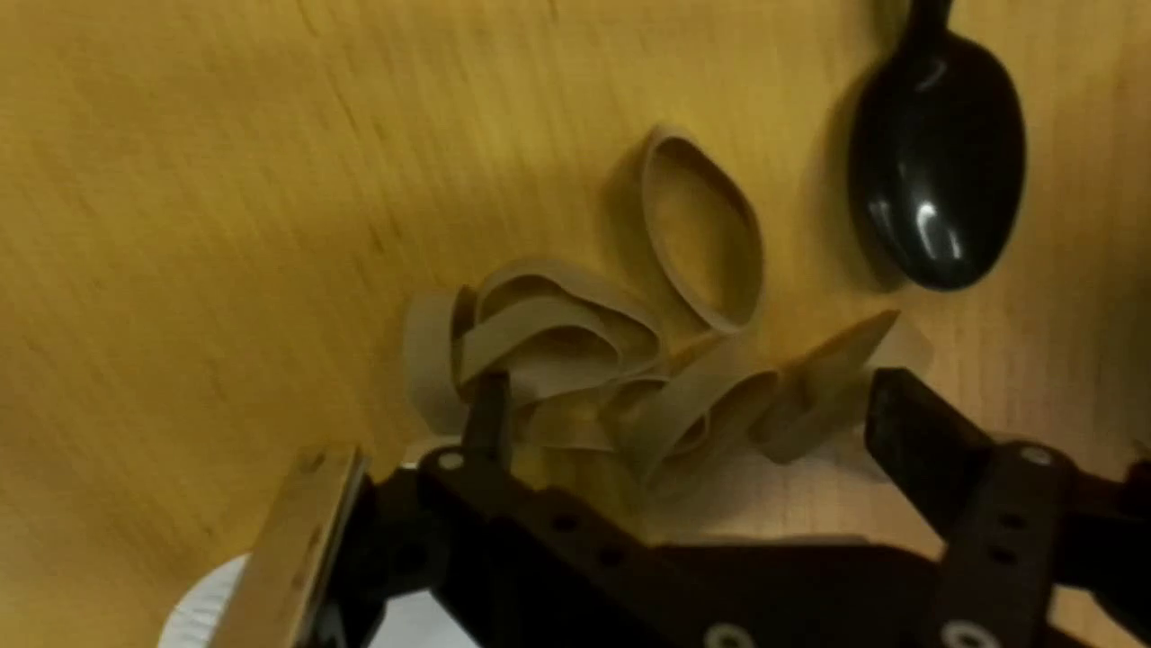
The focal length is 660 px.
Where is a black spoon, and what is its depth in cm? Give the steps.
Location: (937, 154)
Edges: (913, 279), (961, 38)
Apparent size = √((961 − 913)² + (279 − 38)²) = 246 px
Physical size ≈ 5.1 cm
Distance from the camera = focal length × physical size ÷ apparent size = 660 × 5.1 ÷ 246 = 13.7 cm
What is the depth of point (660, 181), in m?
0.163
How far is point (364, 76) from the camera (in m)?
0.157
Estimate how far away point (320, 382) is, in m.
0.198
